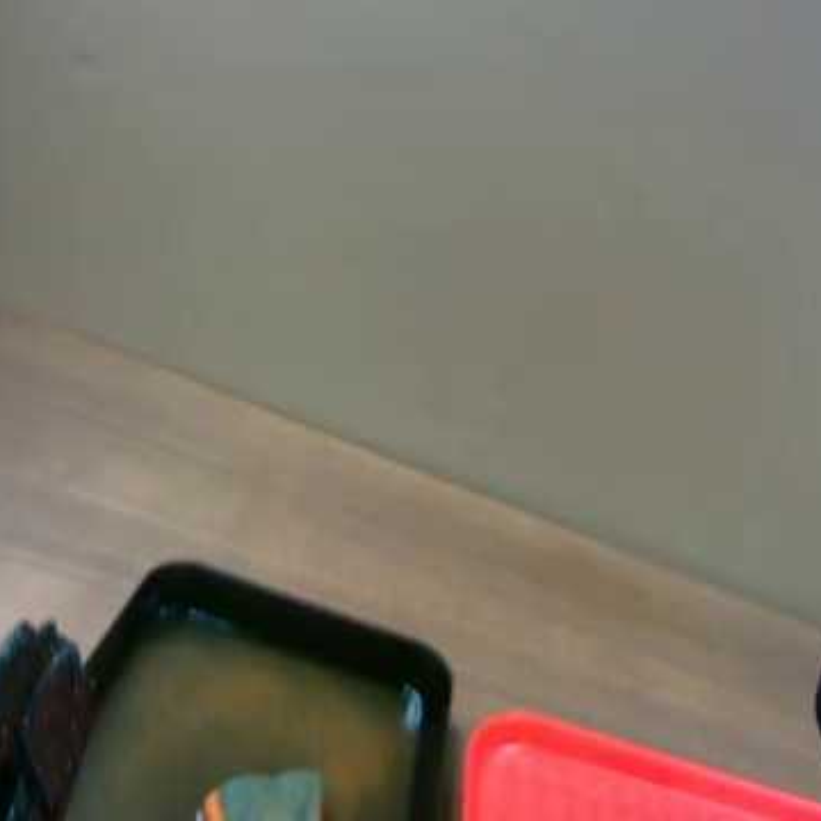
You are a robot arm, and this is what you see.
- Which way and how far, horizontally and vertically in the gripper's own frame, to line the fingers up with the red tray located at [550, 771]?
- right by 2.3 inches, down by 12.8 inches
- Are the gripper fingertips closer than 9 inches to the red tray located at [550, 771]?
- nope
